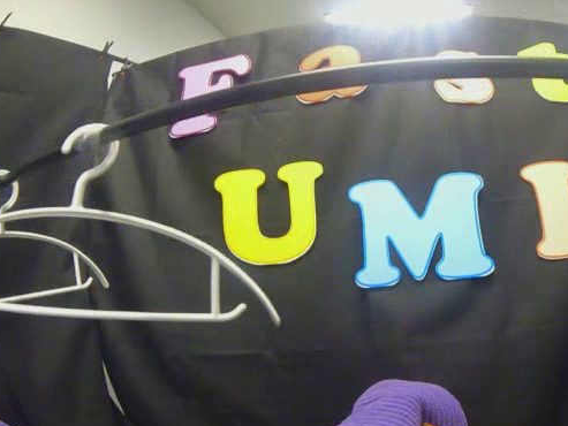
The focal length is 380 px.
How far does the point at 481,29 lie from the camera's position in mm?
1017

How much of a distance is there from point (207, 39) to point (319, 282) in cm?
284.2

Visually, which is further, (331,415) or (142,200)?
(142,200)

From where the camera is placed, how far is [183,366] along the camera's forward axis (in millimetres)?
1034

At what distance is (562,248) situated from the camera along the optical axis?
0.765 metres

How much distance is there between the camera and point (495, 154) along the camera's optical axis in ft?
2.945

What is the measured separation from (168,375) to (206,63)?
122.4cm

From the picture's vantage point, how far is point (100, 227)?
4.021ft

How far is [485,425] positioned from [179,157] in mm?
1341

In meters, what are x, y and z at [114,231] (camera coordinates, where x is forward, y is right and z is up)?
(1.210, -0.611, -0.052)

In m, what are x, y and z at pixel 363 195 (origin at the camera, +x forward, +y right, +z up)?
(1.004, 0.218, 0.057)

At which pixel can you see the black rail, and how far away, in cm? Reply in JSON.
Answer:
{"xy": [384, 75], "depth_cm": 23.8}

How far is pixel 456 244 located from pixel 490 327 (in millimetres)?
269

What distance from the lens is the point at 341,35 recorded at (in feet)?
3.850

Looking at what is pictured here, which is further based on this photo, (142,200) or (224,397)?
(142,200)

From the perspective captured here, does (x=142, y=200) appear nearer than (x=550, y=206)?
No

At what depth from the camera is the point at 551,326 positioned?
2.394ft

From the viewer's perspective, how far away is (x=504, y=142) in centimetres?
89.8
